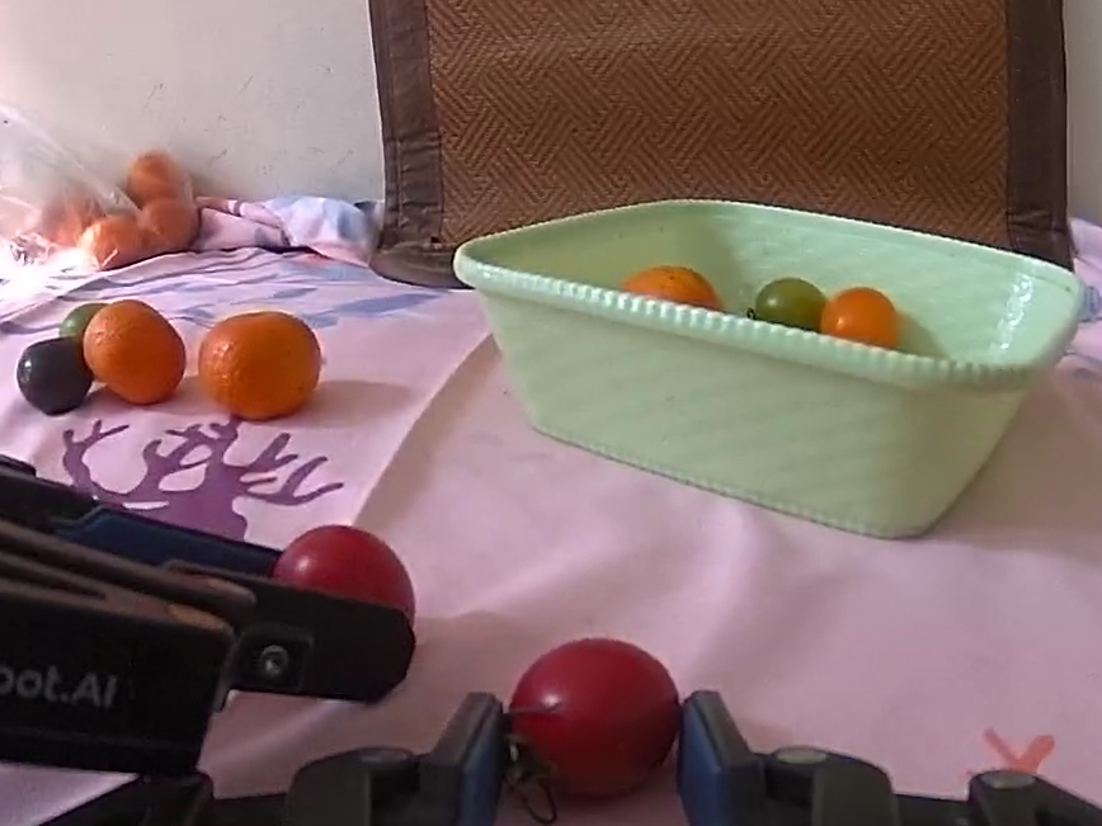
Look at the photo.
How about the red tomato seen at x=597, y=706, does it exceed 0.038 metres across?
No
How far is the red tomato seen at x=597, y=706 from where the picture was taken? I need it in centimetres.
13.3
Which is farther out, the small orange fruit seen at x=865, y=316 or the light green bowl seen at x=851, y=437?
small orange fruit
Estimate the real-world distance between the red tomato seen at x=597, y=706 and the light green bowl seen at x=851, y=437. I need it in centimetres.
11.1
